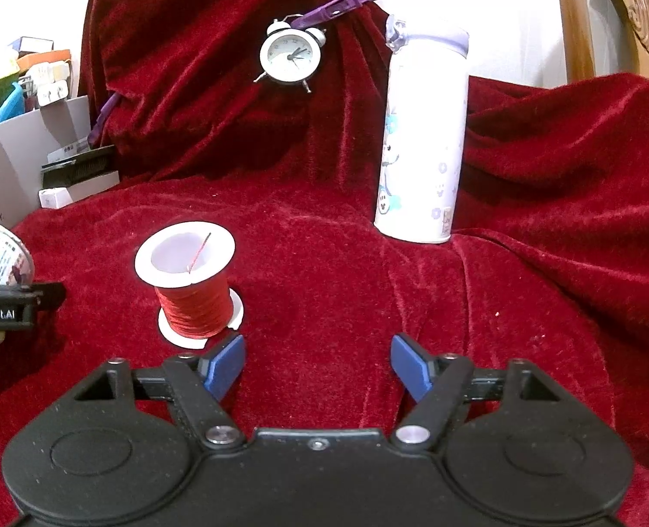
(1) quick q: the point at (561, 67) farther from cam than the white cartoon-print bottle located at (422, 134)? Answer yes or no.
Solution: yes
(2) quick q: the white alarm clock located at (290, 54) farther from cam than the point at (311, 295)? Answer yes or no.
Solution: yes
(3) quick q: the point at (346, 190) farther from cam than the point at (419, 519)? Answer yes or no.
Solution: yes
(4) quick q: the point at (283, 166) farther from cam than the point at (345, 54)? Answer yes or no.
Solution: yes
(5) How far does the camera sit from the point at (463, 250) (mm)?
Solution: 225 mm
